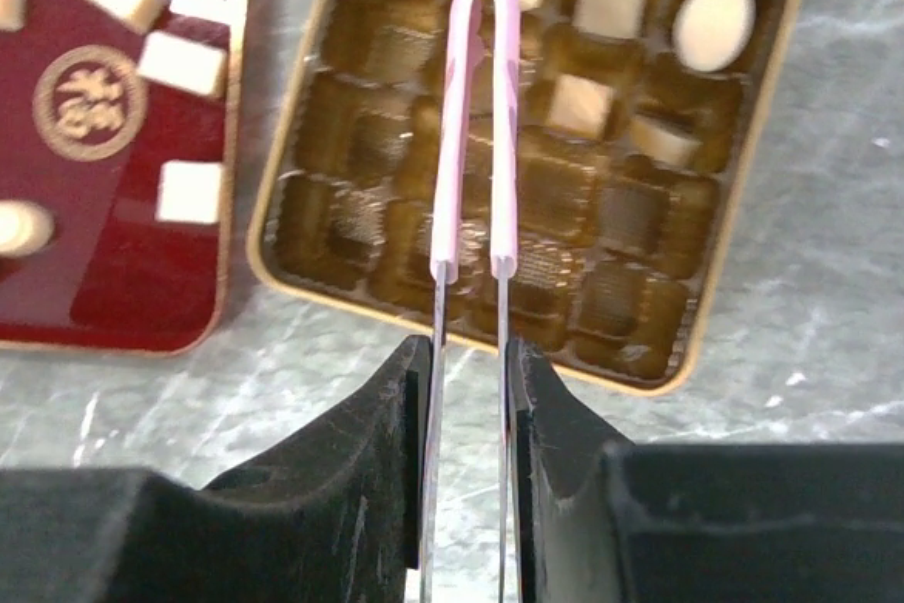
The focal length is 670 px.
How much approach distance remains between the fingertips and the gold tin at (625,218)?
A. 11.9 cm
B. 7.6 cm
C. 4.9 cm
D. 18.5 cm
A
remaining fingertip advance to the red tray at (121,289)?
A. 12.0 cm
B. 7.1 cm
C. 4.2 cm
A
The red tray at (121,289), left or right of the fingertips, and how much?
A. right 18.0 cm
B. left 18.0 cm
B
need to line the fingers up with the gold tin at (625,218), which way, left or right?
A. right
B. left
A
